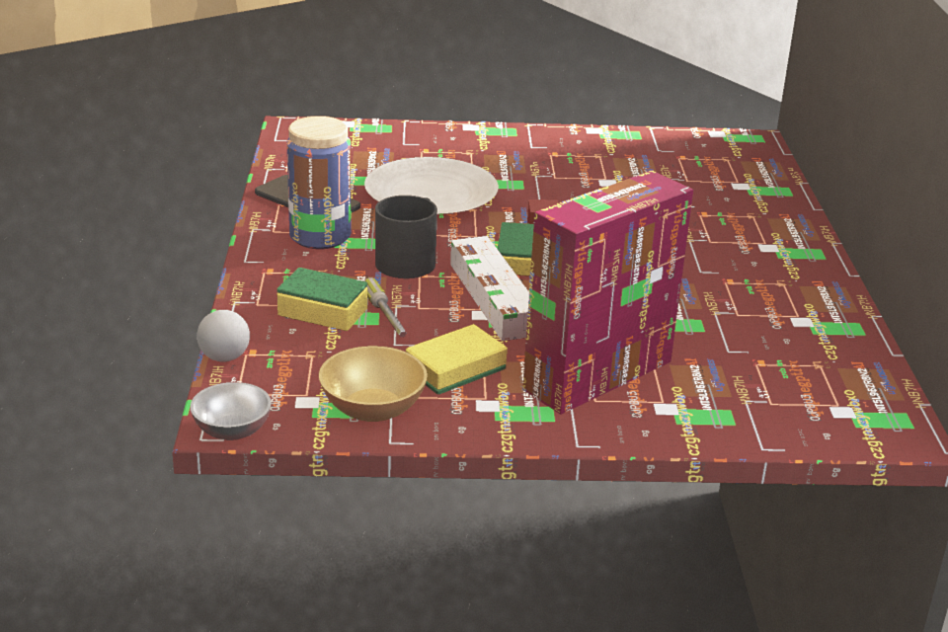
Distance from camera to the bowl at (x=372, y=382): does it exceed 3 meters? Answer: Nope.
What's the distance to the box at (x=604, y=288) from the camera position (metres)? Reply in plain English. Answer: Roughly 1.42 meters.
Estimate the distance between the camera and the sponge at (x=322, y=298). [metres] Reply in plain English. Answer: About 1.58 meters from the camera.
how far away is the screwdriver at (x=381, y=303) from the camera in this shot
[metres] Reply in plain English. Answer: 1.62 meters, roughly.
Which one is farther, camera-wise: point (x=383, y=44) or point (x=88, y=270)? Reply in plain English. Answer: Farther: point (x=383, y=44)
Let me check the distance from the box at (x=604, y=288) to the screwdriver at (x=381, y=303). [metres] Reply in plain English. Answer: About 0.31 meters, straight-line.
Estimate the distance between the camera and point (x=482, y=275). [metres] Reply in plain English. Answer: 1.65 meters or so.
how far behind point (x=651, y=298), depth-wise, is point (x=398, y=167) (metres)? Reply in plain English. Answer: My estimate is 0.47 meters.
